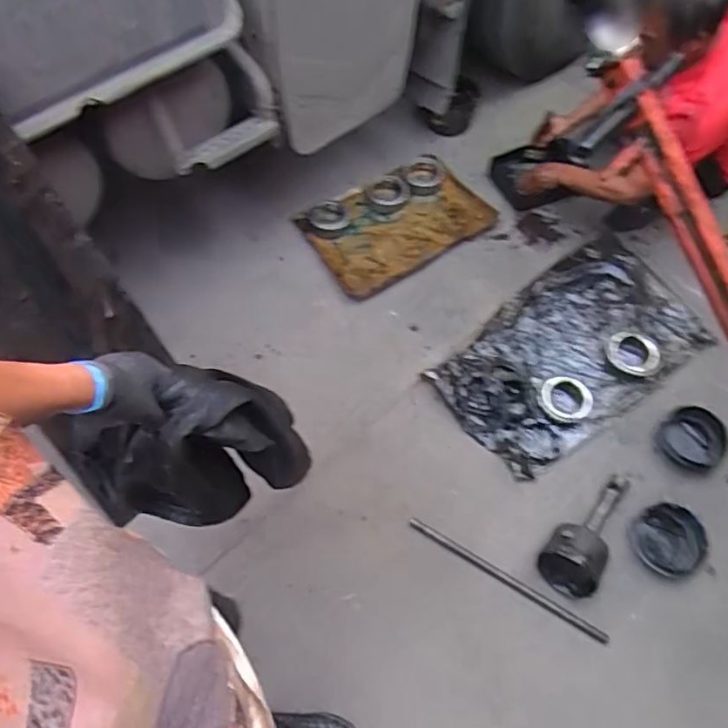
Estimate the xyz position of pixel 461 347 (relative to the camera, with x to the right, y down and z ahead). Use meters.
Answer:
(0.273, -0.049, 1.644)

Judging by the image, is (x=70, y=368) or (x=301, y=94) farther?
(x=301, y=94)

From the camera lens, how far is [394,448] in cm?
151.4

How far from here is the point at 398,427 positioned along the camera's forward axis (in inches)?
60.80

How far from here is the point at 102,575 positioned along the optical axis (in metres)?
0.249

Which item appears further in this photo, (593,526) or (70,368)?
(593,526)

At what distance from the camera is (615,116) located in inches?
34.32

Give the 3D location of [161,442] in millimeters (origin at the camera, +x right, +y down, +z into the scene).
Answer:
(-264, 102, 755)

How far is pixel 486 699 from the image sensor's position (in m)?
1.268

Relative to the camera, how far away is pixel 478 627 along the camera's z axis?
1.315 meters

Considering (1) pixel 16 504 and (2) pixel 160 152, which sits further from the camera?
(2) pixel 160 152

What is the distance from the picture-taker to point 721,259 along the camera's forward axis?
0.951 m

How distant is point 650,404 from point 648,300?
13.60 inches

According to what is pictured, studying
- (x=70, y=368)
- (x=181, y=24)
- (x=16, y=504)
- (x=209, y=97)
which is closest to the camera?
(x=16, y=504)

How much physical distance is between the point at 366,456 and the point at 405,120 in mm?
1175

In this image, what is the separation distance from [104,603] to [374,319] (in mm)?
1485

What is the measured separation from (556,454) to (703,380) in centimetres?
46.8

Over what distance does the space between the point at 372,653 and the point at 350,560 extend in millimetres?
202

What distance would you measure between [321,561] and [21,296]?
2.811ft

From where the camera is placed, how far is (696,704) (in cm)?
127.3

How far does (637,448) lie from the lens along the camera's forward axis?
1.511 meters

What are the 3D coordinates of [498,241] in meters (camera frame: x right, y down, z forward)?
(0.424, -0.386, 1.834)

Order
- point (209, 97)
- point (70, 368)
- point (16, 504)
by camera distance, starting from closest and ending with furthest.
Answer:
1. point (16, 504)
2. point (70, 368)
3. point (209, 97)
